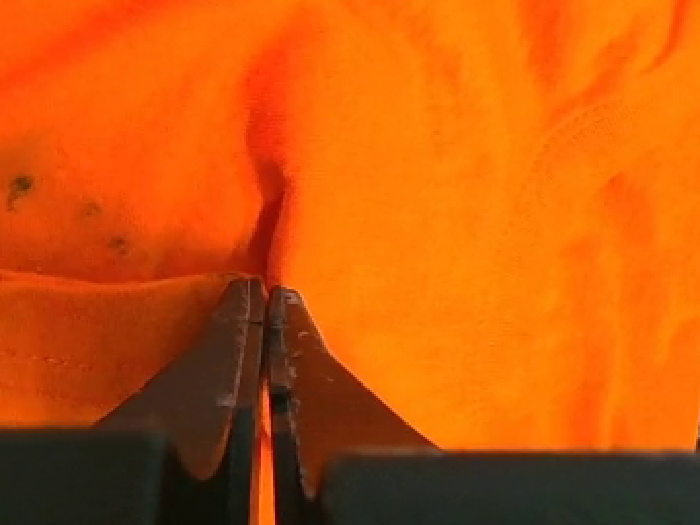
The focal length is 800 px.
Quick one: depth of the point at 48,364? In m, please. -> I'd say 0.132 meters.
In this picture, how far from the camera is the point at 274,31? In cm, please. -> Around 14.8 centimeters.
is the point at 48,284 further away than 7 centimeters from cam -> yes
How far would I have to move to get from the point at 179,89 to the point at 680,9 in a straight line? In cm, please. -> Just about 13.9 centimeters.
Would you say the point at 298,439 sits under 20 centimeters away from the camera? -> yes
